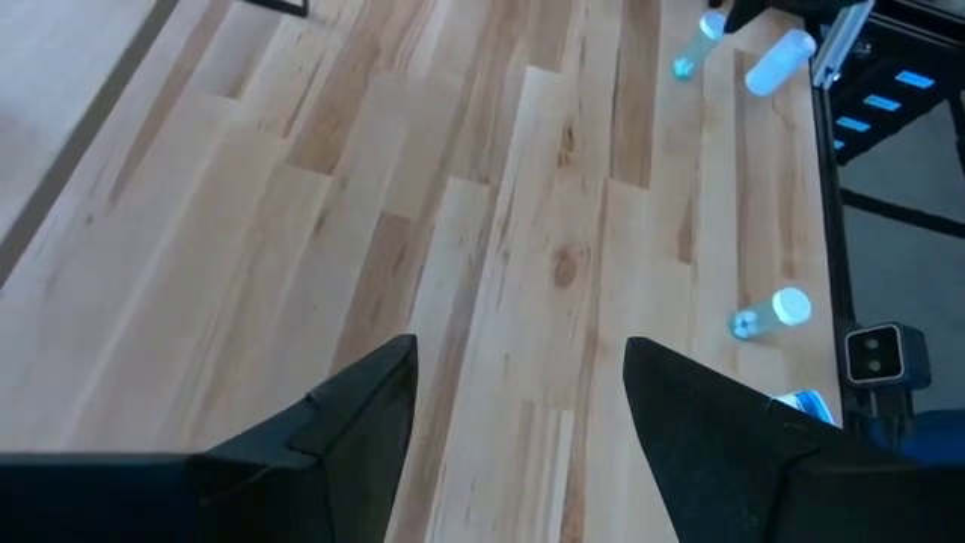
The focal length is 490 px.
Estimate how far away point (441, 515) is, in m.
0.316
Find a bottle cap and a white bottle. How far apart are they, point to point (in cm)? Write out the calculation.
Bottle cap: pixel (789, 302), depth ≈ 35.2 cm
White bottle: pixel (789, 55), depth ≈ 47.2 cm
Gap in the image plane ≈ 24.7 cm
Depth gap = 47.2 - 35.2 = 12.0 cm
Total distance = √(gap in the image plane² + depth gap²) = √(24.7² + 12.0²) = 27.5 cm
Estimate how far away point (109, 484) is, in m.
0.034
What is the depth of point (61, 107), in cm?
20.9
